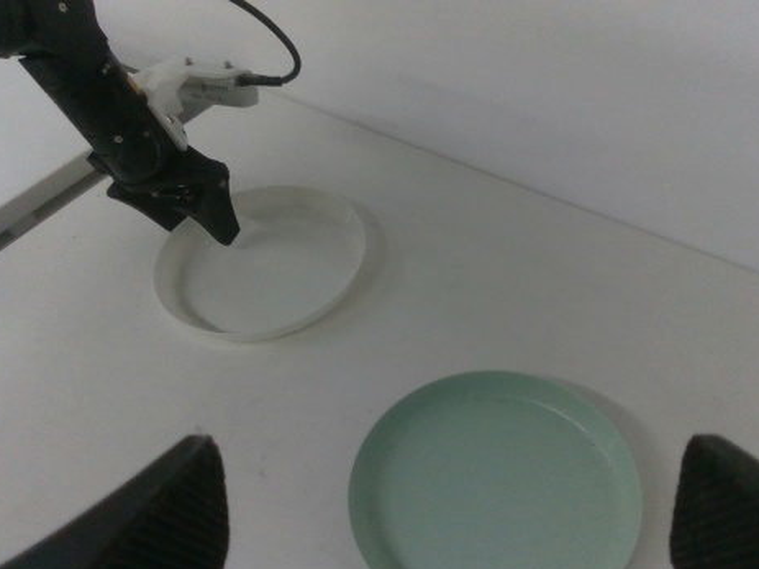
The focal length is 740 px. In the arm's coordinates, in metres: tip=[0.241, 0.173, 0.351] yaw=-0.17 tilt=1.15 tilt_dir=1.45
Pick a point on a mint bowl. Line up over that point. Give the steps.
Mint bowl: pixel (497, 482)
Going straight down, the gripper lands: below the picture
Gap right in the picture ≈ 0.017 m
Gap up in the picture ≈ 0.203 m
Picture right, in the arm's axes = (cos(yaw), sin(yaw)) = (cos(-0.17), sin(-0.17)) = (0.986, -0.169)
Picture up, in the arm's axes = (-sin(yaw), cos(yaw)) = (0.169, 0.986)
Move = gap right × picture right + gap up × picture up = 0.017 × (0.986, -0.169) + 0.203 × (0.169, 0.986) = (0.051, 0.197) m
New position = tip + move = (0.241, 0.173) + (0.051, 0.197) = (0.292, 0.370) m
Distance to move = √(0.051² + 0.197²) = 0.203 m
Lined up already (within 0.02 m)? 0.203 ≥ 0.02, so no
